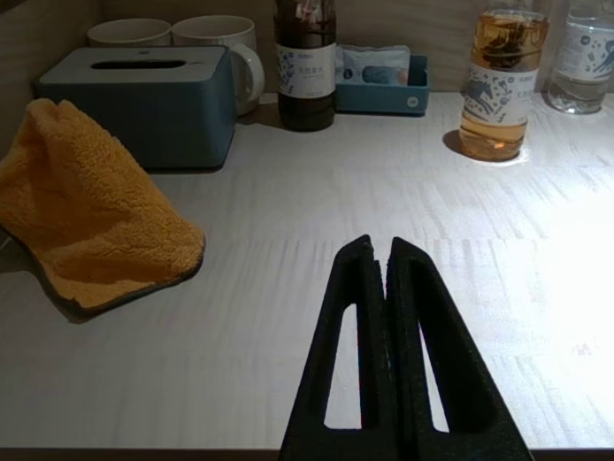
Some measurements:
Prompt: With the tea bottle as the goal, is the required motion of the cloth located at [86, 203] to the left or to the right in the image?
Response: right

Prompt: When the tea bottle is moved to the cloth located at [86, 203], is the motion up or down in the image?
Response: down

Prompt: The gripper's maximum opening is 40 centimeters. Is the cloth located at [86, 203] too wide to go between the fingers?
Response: No

